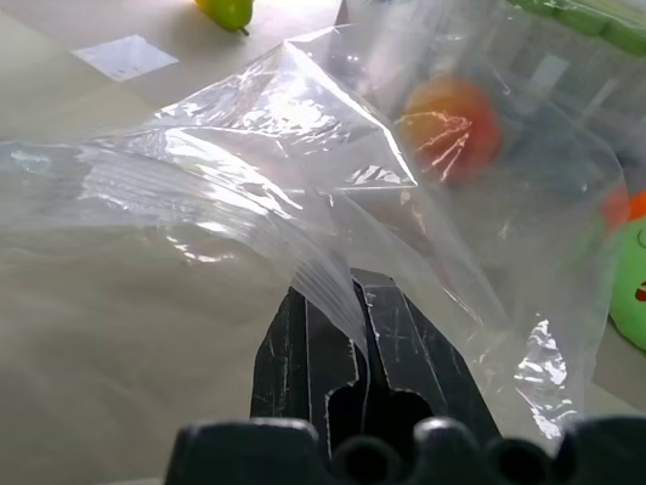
What's the range from the camera to the spot at (x=278, y=327)?
(A) 301 millimeters (B) 149 millimeters (C) 74 millimeters (D) 37 millimeters
C
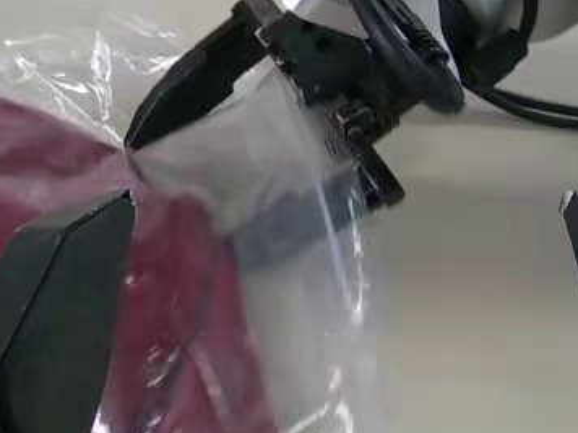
What's the range from the camera to the spot at (x=28, y=203)?
(A) 364 millimeters (B) 185 millimeters (C) 94 millimeters
B
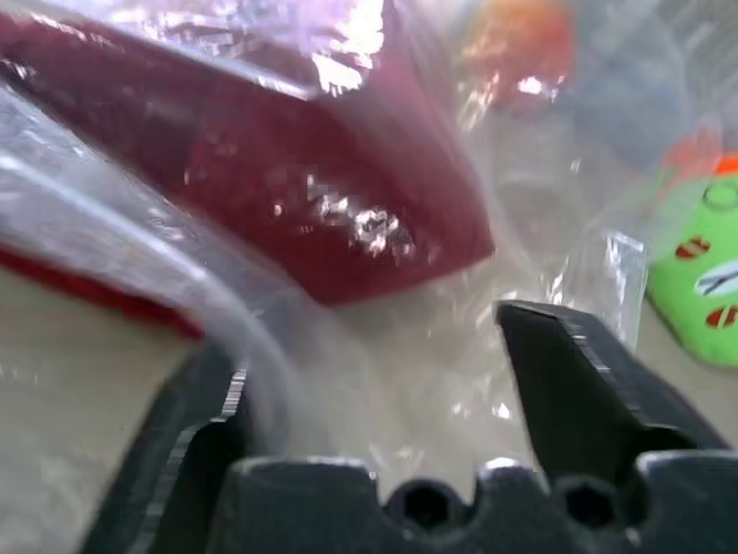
What's the range from the camera to the spot at (x=222, y=367)?
(A) 127 millimeters (B) 76 millimeters
B
